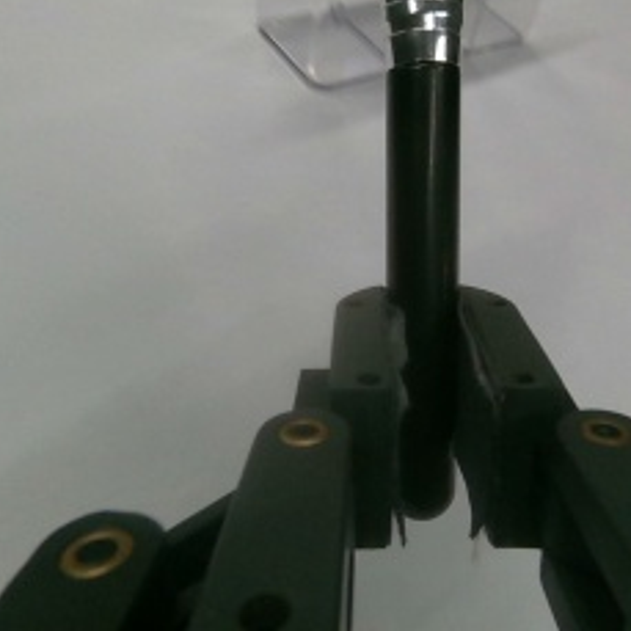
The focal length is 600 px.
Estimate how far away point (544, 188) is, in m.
0.234
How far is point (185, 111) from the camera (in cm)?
23.0
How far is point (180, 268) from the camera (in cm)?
18.5
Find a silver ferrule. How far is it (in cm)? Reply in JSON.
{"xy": [417, 45], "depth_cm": 7.8}
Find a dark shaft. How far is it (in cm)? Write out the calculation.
Location: (422, 84)
Opposite edges: (424, 64), (424, 516)
Span in pixels = 516 - 64 = 452 px
Actual span ~ 6.4 cm
Depth = focal length * actual span / span in pixels = 600 * 6.4 / 452 = 8.5 cm
